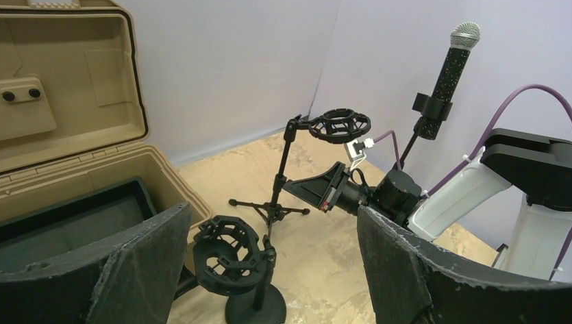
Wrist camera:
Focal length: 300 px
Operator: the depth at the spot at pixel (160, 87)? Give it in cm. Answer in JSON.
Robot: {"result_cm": 65.2}
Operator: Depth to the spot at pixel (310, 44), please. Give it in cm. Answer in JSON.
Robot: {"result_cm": 91.4}
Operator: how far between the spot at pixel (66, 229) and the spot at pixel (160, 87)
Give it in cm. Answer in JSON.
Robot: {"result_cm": 33.2}
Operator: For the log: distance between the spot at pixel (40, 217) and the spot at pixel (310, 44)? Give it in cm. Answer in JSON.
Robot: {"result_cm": 78.9}
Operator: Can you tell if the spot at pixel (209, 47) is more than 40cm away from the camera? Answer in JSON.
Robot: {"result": true}
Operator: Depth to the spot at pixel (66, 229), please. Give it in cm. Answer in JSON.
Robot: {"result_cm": 50.1}
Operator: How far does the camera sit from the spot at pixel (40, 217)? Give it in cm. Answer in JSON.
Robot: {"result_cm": 46.9}
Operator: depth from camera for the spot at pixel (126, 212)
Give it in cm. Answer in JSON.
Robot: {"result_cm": 55.8}
